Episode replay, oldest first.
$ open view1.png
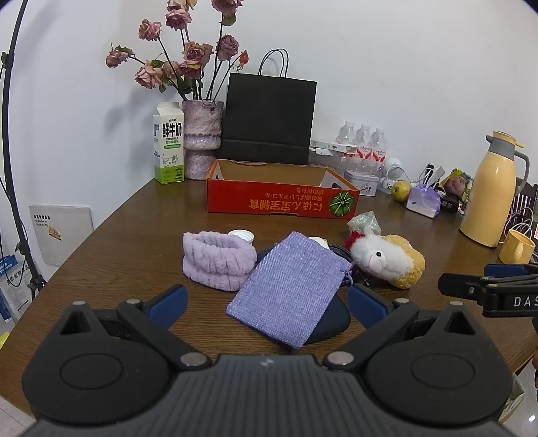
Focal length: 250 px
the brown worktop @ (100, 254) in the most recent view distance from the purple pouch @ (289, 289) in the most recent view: 291mm.
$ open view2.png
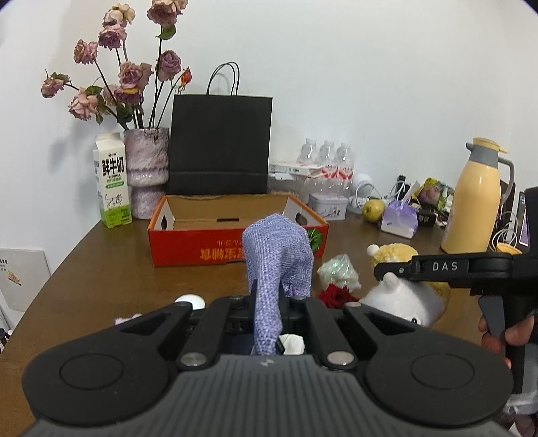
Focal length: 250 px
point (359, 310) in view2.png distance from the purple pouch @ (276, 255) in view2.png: 47mm.
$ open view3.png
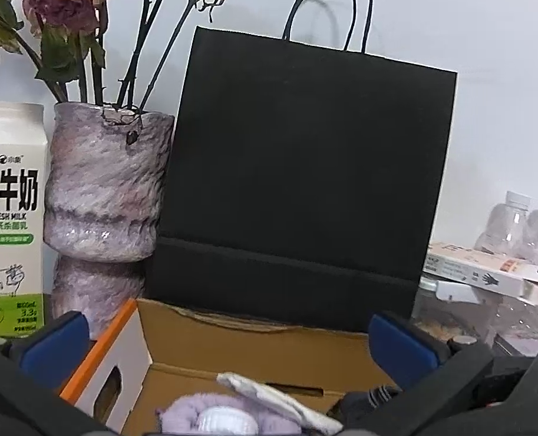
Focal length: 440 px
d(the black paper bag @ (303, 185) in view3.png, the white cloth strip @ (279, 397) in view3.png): 197mm.
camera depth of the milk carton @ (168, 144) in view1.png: 630mm.
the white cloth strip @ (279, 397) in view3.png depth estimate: 263mm.
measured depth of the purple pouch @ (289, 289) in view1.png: 260mm.
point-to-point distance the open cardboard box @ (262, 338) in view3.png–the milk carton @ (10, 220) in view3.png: 258mm.
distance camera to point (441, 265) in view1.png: 395mm.
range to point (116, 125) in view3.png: 373mm.
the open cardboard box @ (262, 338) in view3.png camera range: 392mm.
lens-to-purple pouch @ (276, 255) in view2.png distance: 119mm.
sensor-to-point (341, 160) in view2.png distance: 776mm.
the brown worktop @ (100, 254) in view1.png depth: 326mm.
